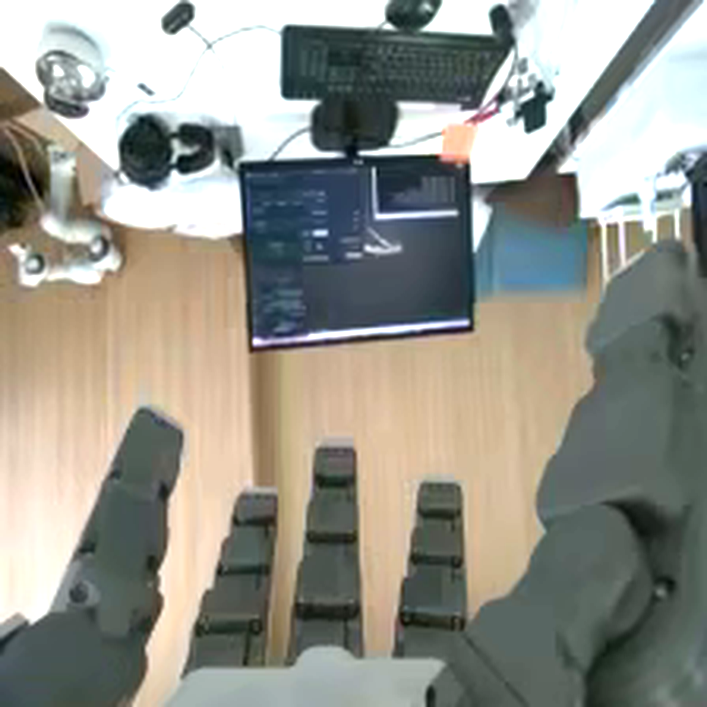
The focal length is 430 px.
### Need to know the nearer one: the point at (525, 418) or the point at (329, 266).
point at (329, 266)

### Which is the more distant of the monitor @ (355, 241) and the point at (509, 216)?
point at (509, 216)

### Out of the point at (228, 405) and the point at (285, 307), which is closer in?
point at (285, 307)

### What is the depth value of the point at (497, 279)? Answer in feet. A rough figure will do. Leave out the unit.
8

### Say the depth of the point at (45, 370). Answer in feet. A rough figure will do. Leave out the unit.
9

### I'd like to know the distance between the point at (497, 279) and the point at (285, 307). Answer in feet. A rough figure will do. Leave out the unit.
6

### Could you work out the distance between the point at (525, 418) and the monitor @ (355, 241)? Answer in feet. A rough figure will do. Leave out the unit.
7

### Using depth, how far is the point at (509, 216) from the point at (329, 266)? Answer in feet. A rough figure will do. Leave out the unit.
5

